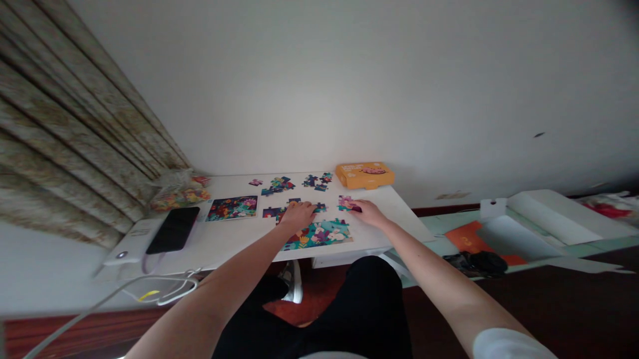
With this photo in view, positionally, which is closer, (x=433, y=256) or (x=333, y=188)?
(x=433, y=256)

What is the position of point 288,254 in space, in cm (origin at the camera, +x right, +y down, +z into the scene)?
(-7.8, 27.1, 42.6)

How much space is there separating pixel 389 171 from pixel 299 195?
0.41 m

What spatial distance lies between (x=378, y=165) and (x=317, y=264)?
69.4 cm

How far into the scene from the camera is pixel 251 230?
19.30 inches

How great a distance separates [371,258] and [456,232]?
0.45m

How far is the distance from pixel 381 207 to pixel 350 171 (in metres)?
0.23

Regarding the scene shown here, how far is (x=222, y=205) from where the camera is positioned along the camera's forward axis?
0.56 meters

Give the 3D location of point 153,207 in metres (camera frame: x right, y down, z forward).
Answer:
(-0.530, 0.116, 0.504)

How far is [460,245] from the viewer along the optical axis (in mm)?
722

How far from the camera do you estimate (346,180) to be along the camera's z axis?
0.63 m

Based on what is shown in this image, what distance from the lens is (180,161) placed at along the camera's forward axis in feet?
1.91

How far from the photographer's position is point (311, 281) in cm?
145.1

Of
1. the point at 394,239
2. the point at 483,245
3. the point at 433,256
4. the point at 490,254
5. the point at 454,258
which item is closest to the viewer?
the point at 433,256

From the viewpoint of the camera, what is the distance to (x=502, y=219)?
2.147 ft

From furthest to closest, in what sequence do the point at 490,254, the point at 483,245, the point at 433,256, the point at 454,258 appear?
the point at 483,245 → the point at 454,258 → the point at 490,254 → the point at 433,256

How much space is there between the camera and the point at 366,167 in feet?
2.29

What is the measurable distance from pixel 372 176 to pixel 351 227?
0.30m

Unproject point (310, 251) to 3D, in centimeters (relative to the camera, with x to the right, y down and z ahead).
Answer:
(-1.7, 26.6, 43.5)

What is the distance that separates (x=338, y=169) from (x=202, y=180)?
22.35 inches

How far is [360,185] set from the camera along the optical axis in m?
0.65

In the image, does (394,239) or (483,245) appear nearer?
(394,239)
